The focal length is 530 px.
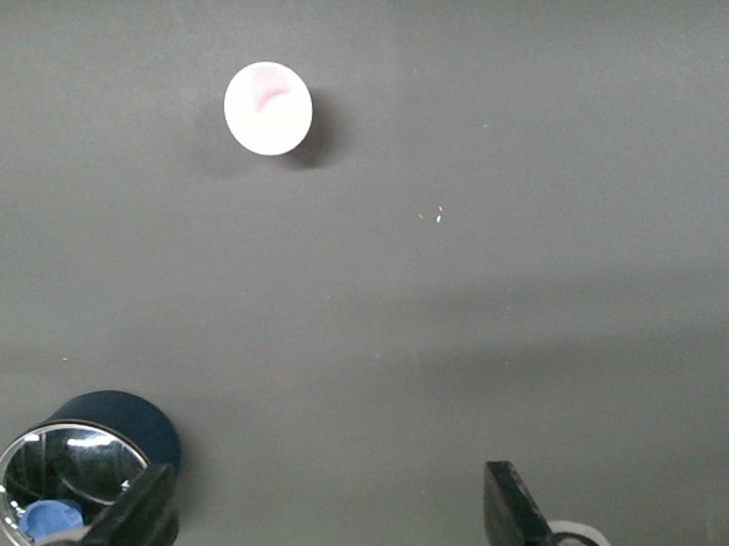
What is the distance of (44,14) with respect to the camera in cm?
52.1

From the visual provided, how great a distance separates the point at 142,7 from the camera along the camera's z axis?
520 mm

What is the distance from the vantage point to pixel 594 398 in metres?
0.61

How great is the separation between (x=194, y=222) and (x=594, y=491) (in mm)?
566

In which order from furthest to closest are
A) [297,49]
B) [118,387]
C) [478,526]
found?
1. [478,526]
2. [118,387]
3. [297,49]

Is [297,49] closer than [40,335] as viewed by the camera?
Yes

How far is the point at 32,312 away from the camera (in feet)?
1.91

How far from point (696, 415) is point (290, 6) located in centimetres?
63.6

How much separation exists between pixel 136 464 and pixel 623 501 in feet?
1.87

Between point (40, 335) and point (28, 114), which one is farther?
point (40, 335)

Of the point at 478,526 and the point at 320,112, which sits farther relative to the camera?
the point at 478,526

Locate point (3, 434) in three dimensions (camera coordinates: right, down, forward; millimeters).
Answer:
(-426, 191, 613)

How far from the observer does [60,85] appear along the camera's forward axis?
534 millimetres

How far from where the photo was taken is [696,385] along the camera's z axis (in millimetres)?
605

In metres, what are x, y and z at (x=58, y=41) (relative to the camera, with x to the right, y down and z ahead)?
(-0.300, -0.226, 0.525)

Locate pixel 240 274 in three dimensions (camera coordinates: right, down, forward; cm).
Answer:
(-13.5, 0.2, 57.5)

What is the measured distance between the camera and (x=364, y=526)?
64.1 centimetres

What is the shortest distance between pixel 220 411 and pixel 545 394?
376 mm

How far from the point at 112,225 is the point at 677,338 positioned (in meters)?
0.64

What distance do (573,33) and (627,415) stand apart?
1.389 feet

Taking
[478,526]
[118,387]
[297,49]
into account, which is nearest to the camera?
[297,49]

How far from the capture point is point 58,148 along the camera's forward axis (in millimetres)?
546

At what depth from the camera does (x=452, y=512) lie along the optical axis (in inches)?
25.09
